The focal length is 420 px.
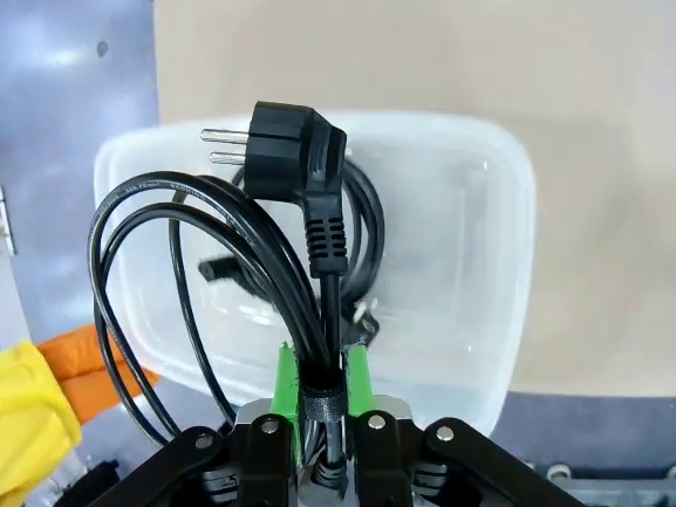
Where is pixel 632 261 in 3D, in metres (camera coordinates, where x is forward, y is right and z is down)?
(0.278, 0.231, 0.005)

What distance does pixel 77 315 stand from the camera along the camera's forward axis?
84.16 inches

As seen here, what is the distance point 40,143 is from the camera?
6.310 ft

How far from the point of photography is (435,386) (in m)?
0.33

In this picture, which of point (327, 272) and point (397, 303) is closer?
point (327, 272)

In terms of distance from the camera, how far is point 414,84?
0.31 m

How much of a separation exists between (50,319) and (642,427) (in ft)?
10.37

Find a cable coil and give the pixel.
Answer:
(304, 165)

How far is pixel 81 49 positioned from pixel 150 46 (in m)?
0.54

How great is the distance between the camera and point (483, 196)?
31.2cm

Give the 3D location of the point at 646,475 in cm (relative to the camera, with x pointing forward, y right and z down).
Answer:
(110.3, 114.4, 80.4)

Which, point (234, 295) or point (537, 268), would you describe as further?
point (234, 295)

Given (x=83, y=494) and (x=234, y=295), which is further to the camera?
(x=83, y=494)

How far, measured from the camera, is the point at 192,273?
42.5cm

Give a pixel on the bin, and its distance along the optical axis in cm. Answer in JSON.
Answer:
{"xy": [512, 246], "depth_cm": 21.3}

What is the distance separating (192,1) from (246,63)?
0.10 m

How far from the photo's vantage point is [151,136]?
0.965 feet

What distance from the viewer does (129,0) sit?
1.45 metres

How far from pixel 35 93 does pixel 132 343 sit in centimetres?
236.0
